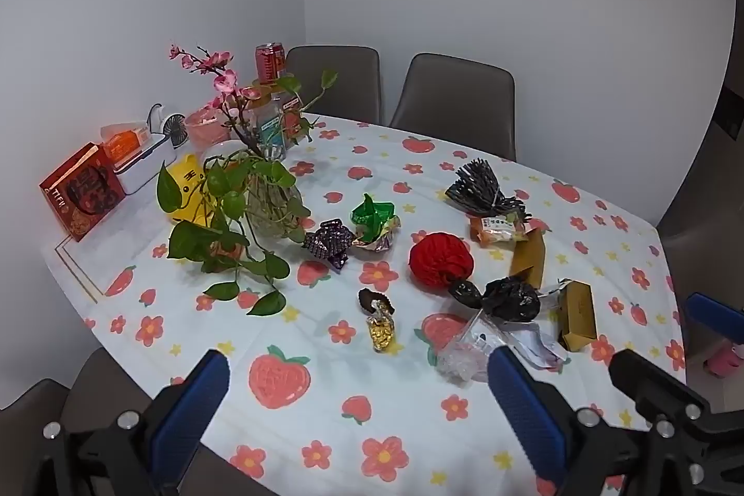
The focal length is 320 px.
(1) Is the x-value of the red can at (270, 56) larger than that of the red paper ball at (440, 258) in the image?
Solution: no
(2) From the camera's spot, on which side of the red can at (270, 56) should I tell someone to look for the red paper ball at (440, 258), right or left?
Solution: right
(3) Using top-left origin pixel coordinates, which of the red paper ball at (440, 258) or the red can at (270, 56) has the minimum vertical coordinate?
Solution: the red can
(4) Reading the photo as a north-up map, which of the red paper ball at (440, 258) or the red can at (270, 56) would you reach first when walking in from its northern edge?
Solution: the red can
